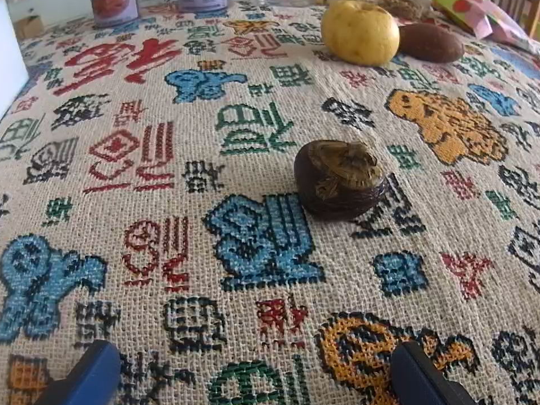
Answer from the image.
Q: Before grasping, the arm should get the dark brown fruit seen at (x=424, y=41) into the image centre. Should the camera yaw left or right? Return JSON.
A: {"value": "right"}
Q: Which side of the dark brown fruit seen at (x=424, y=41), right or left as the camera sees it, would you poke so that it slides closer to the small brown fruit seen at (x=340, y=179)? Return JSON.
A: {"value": "right"}
